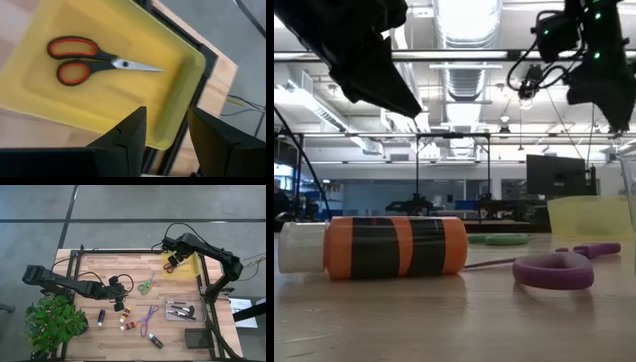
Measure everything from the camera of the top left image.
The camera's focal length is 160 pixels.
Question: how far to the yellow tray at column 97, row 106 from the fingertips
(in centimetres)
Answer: 20.2 centimetres in a straight line.

